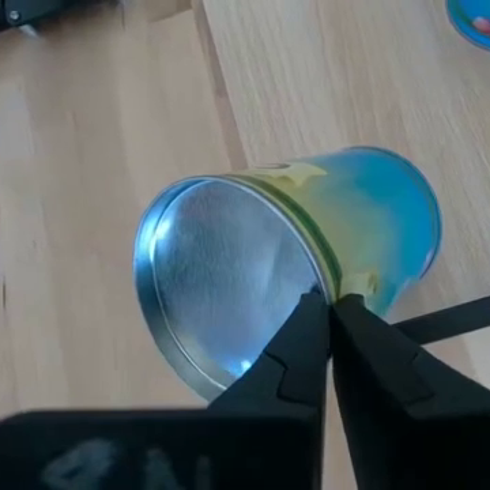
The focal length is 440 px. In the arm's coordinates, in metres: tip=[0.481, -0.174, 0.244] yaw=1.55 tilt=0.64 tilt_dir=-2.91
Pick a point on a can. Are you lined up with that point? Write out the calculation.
Can: pixel (264, 233)
Going straight down, the gripper lands at: (355, 345)
Error right in the picture: about -0.016 m
Error up in the picture: about 0.023 m
Picture right, in the arm's axes = (cos(yaw), sin(yaw)) = (cos(1.55), sin(1.55)) = (0.021, 1.000)
Picture up, in the arm's axes = (-sin(yaw), cos(yaw)) = (-1.000, 0.021)
Move = error right * picture right + error up * picture up = -0.016 * (0.021, 1.000) + 0.023 * (-1.000, 0.021) = (-0.023, -0.016) m
Goal = tip + move = (0.481, -0.174) + (-0.023, -0.016) = (0.458, -0.190) m
Length of the move = sqrt((-0.023)^2 + (-0.016)^2) = 0.028 m
Lined up (within 0.02 m)? 0.028 >= 0.02, so no
